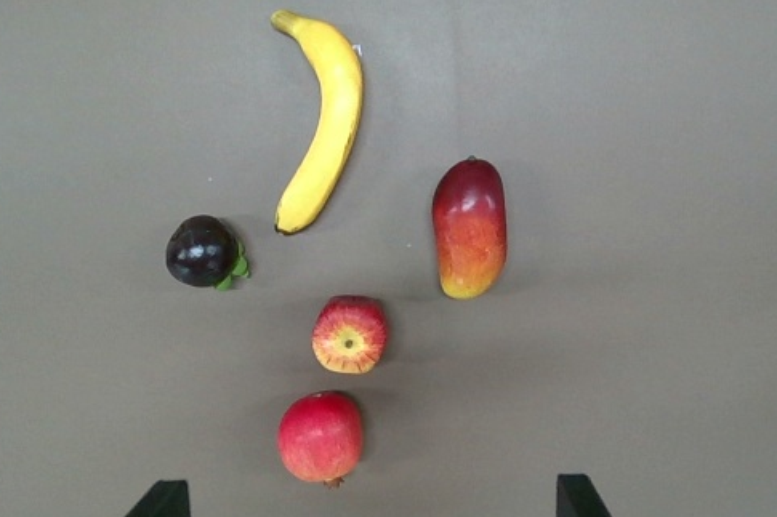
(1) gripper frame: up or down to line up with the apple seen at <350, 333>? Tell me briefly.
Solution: Go down.
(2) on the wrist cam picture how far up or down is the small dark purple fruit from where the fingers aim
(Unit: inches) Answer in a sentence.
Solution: To bring the jaws onto the small dark purple fruit vertically in the wrist view, the gripper should travel 1.4 inches up.
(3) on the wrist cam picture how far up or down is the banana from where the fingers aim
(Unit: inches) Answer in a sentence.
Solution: To bring the jaws onto the banana vertically in the wrist view, the gripper should travel 7.7 inches up.
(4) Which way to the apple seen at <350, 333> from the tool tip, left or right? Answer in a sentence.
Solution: From the hand's current position, the apple seen at <350, 333> is to the left.
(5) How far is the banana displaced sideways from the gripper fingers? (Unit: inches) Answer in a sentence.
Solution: The horizontal offset in the image from the tool tip to the banana is 2.3 inches to the left.
